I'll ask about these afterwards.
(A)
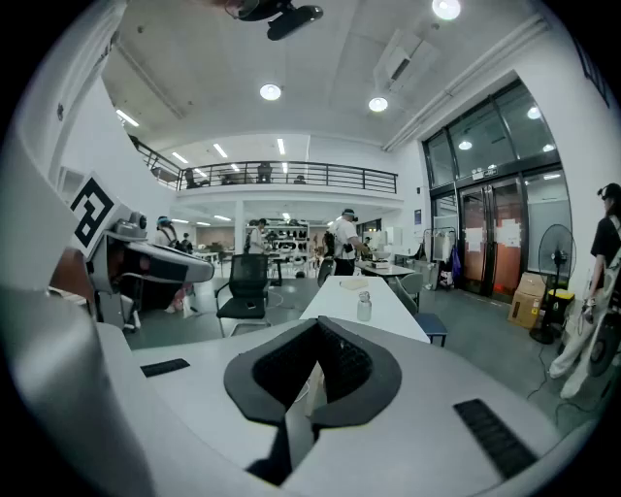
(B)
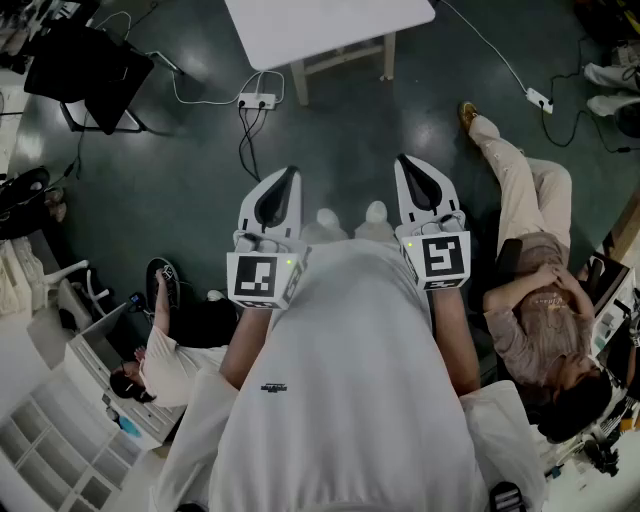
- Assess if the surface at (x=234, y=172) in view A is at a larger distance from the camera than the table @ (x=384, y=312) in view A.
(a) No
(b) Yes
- (b)
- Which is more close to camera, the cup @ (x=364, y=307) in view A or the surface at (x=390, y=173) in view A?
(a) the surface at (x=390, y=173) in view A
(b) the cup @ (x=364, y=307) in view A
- (b)
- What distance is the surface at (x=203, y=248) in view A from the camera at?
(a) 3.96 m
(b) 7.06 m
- (a)
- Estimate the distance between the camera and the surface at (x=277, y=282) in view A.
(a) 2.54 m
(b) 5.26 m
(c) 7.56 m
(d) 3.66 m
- (d)
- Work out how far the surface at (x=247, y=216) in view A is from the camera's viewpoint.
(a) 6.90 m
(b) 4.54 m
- (b)
